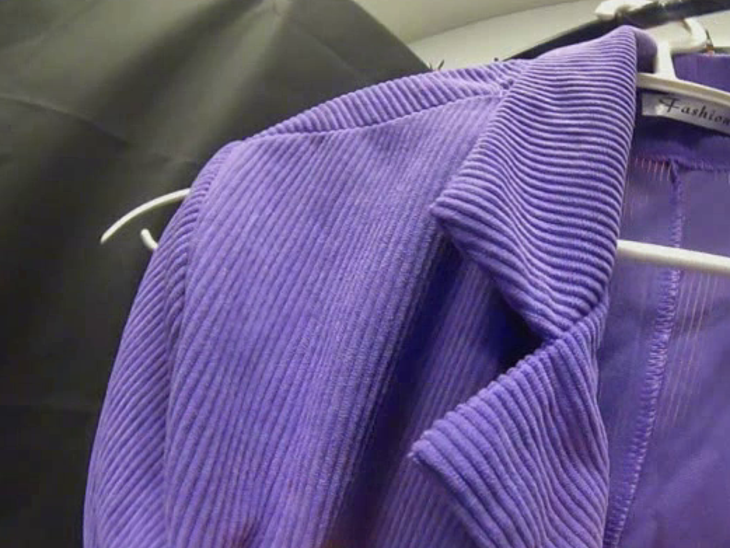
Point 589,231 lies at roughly 111mm from the camera.
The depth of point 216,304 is 136mm.
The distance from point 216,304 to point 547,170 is 109mm.
